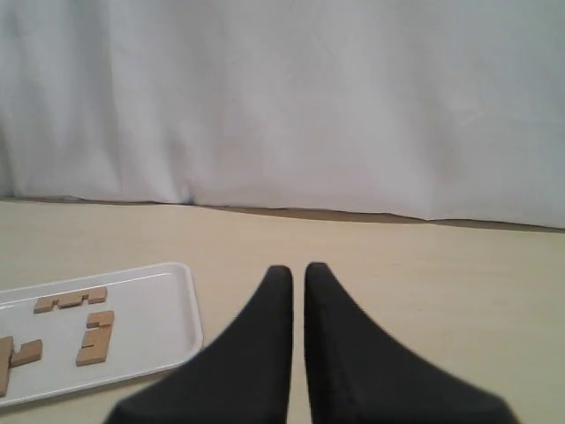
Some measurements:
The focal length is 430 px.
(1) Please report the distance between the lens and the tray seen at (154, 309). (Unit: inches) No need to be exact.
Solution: 20
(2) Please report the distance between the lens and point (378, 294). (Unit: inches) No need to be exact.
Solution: 20
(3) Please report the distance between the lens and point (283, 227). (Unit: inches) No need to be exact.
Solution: 27
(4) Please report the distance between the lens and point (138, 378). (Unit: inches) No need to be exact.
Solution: 16
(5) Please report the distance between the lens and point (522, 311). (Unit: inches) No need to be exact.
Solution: 19
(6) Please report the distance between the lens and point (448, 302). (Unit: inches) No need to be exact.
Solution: 19
